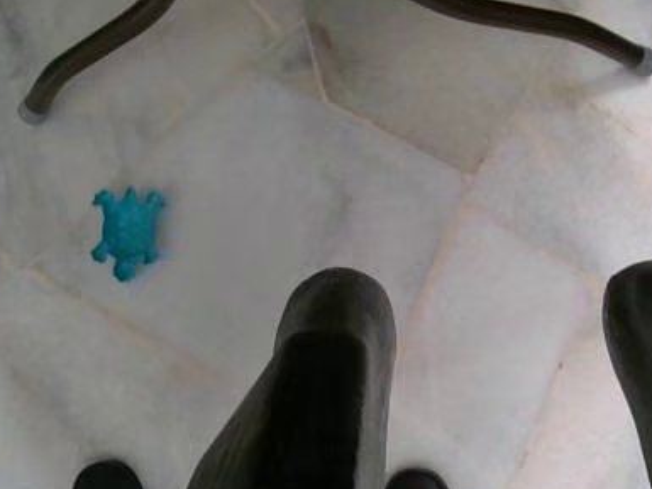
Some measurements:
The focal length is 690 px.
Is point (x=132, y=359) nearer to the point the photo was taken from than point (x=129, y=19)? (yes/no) No.
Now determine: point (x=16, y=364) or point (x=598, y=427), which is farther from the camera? Point (x=16, y=364).
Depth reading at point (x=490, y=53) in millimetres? 690 millimeters.
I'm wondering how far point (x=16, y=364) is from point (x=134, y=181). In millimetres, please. 216 millimeters.
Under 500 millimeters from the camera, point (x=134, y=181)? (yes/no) No.
